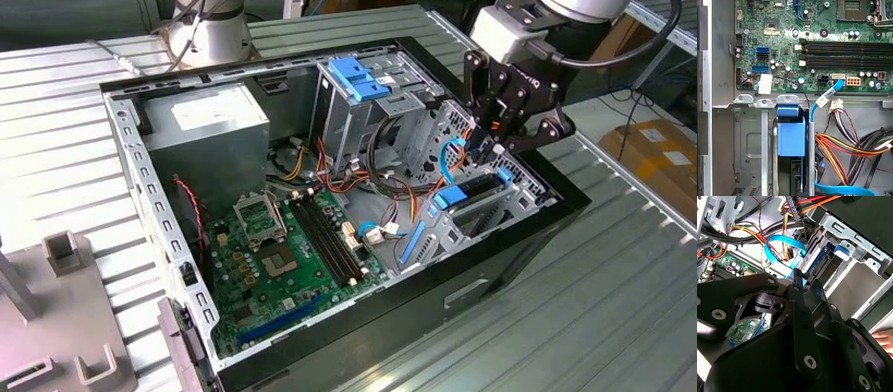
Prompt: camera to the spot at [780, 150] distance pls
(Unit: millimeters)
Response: 182

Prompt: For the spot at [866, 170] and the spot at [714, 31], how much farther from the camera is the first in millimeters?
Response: 83

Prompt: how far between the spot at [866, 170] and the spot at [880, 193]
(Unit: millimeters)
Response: 42

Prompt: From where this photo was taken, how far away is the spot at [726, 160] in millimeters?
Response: 290

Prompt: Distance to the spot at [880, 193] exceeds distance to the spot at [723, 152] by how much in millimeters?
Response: 49

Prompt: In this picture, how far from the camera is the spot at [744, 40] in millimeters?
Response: 322

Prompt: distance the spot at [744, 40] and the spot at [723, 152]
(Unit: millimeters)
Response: 149

